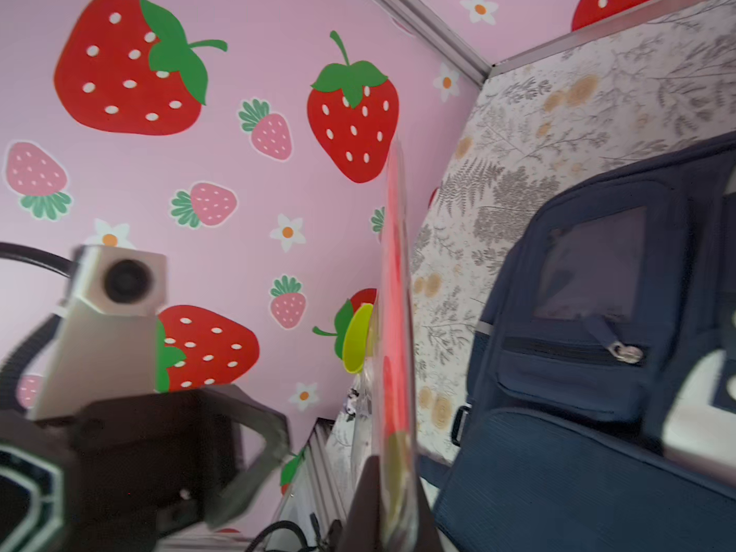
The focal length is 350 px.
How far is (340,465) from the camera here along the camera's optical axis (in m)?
0.609

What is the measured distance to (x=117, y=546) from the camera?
0.521 ft

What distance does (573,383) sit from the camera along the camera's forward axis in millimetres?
226

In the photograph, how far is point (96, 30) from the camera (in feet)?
1.618

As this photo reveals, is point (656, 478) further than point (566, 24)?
No

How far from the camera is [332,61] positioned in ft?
1.936

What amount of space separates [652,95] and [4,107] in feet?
2.507

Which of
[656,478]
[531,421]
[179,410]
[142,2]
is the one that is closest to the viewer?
[656,478]

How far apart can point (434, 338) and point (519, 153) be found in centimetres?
26.9

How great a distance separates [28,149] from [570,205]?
2.205 feet

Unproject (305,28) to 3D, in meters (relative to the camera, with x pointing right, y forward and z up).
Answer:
(-0.097, 0.567, 0.369)

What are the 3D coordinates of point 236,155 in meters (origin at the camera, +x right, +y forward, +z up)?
(-0.209, 0.581, 0.181)

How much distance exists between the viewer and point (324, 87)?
59.6 cm

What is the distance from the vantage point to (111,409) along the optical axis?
0.175m

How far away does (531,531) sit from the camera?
0.195 metres

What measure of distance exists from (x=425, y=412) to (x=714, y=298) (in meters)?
0.344

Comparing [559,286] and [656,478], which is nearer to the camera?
[656,478]

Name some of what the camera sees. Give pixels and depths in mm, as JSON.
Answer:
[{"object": "metal puller", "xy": [624, 351], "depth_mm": 210}]
